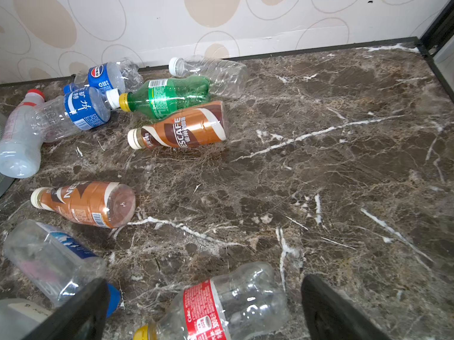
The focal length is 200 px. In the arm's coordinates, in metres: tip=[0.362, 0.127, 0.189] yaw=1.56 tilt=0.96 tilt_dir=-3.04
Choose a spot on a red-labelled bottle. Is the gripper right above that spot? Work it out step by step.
Red-labelled bottle: at (207, 317)
Where the gripper would land: (222, 286)
Gap right in the image ~ -0.015 m
Gap up in the image ~ -0.024 m
Image right, in the arm's axes = (cos(yaw), sin(yaw)) = (cos(1.56), sin(1.56)) = (0.011, 1.000)
Image up, in the arm's axes = (-sin(yaw), cos(yaw)) = (-1.000, 0.011)
Move = gap right * image right + gap up * image up = -0.015 * (0.011, 1.000) + (-0.024) * (-1.000, 0.011) = (0.024, -0.015) m
New position = tip + move = (0.362, 0.127) + (0.024, -0.015) = (0.386, 0.112) m
Distance to move = sqrt(0.024**2 + (-0.015)**2) = 0.028 m
Lined up (within 0.02 m)? 0.028 >= 0.02, so no
